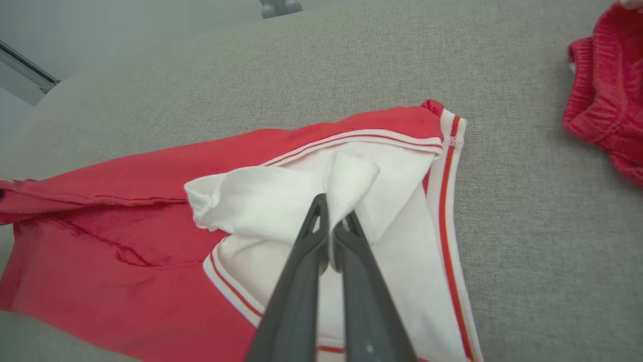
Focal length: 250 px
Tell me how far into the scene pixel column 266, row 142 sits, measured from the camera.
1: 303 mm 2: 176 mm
2

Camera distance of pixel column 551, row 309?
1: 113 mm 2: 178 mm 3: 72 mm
1

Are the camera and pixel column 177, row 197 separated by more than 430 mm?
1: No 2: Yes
1

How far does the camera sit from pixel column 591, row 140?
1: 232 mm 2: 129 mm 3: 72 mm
2

